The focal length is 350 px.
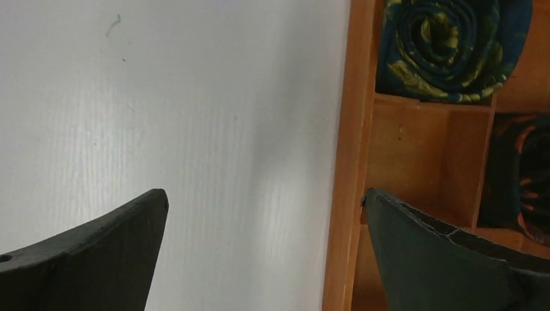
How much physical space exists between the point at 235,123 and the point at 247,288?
13.4 centimetres

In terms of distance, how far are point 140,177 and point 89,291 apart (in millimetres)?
181

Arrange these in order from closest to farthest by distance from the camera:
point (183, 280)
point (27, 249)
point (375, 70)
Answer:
point (27, 249), point (375, 70), point (183, 280)

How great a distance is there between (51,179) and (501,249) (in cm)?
27.4

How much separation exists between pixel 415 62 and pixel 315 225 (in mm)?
141

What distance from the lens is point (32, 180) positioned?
24.8 cm

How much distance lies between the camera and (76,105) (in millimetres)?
243

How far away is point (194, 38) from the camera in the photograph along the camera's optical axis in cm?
24.5

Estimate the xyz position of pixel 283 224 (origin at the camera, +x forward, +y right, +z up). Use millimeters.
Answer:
(275, 6, -55)

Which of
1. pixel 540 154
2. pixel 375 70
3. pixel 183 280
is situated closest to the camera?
pixel 375 70

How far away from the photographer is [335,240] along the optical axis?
0.26 metres

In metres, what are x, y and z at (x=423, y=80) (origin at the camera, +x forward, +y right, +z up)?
(0.206, 0.088, 0.045)

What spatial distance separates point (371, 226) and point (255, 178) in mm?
136

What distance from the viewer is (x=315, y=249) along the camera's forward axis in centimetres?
28.2

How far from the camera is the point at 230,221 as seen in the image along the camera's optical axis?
27.0cm

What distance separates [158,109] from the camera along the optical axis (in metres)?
0.25

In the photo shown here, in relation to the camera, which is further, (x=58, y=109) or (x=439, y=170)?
(x=439, y=170)

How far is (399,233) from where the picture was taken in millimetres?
112

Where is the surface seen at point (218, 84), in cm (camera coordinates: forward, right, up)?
(25.2, -4.1, 5.2)

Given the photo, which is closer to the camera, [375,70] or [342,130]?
[375,70]

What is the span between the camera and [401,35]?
219mm

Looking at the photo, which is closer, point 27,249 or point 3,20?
point 27,249

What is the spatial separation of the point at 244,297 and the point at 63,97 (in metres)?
0.20
